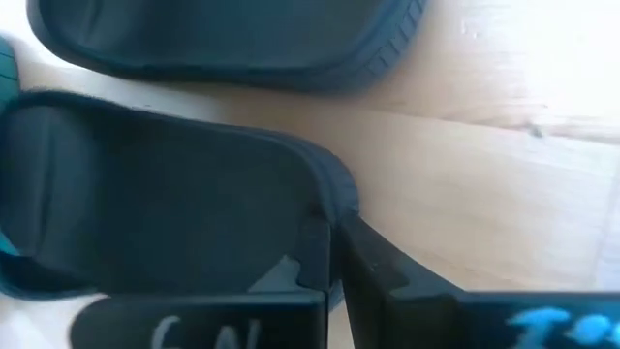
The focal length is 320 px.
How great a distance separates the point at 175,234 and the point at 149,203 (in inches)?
0.83

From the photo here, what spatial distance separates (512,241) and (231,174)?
106mm

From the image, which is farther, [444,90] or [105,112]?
[105,112]

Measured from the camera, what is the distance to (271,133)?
13.1cm

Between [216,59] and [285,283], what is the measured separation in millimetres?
113

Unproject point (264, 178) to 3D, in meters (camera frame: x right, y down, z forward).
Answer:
(-0.018, 0.001, 0.128)

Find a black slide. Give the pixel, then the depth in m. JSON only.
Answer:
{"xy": [166, 195], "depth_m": 0.147}

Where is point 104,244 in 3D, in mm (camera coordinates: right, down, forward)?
(-102, 34, 155)

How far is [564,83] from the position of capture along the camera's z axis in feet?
0.308

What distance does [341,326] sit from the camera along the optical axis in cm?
12.4

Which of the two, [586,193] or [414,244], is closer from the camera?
[586,193]

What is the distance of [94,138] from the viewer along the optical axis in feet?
0.520

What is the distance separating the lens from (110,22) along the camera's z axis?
0.165 metres

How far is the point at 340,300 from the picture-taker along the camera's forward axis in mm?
120

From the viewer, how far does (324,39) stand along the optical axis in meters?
0.121

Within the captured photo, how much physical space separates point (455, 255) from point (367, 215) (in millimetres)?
33

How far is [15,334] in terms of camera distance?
0.776 feet

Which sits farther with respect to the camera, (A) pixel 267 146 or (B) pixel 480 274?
(A) pixel 267 146
